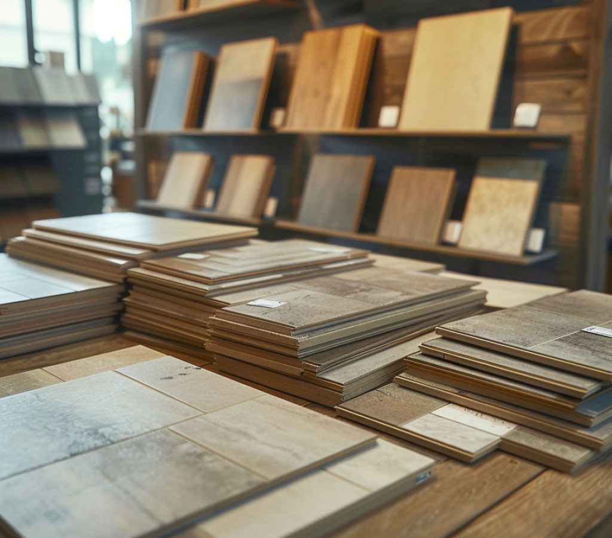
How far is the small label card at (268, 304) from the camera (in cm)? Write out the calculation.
Endpoints: (249, 301), (283, 305)
Real size: about 7.4 cm
Apparent size = sqrt((283 - 249)^2 + (305 - 301)^2) = 34 px
Focal length: about 670 px
Depth = focal length * real size / apparent size = 670 * 7.4 / 34 = 145.8 cm
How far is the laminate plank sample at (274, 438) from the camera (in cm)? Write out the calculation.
Endpoints: (173, 425), (373, 439)
Real size: about 30.7 cm
Apparent size = sqrt((373 - 173)^2 + (439 - 425)^2) = 200 px
Depth = focal length * real size / apparent size = 670 * 30.7 / 200 = 102.8 cm
